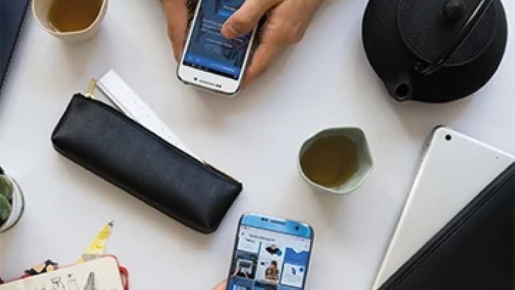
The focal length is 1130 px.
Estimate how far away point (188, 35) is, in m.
1.198
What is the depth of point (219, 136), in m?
1.206
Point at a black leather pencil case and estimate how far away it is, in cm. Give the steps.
Pixel: (144, 164)
Endpoints: (62, 117), (226, 211)
Apparent size = √((226 − 62)² + (211 − 117)²) = 189 px
True size ≈ 19.9 cm
Depth = focal length × true size / apparent size = 1130 × 19.9 / 189 = 119.0 cm
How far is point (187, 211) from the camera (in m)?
1.180
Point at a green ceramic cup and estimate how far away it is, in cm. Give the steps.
Pixel: (360, 156)
Endpoints: (299, 171), (369, 151)
Apparent size = √((369 − 299)² + (171 − 151)²) = 73 px
True size ≈ 7.5 cm
Depth = focal length × true size / apparent size = 1130 × 7.5 / 73 = 116.1 cm
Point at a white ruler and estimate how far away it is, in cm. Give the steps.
Pixel: (139, 110)
Endpoints: (102, 77), (202, 162)
Apparent size = √((202 − 102)² + (162 − 77)²) = 131 px
True size ≈ 14.1 cm
Depth = focal length × true size / apparent size = 1130 × 14.1 / 131 = 121.6 cm
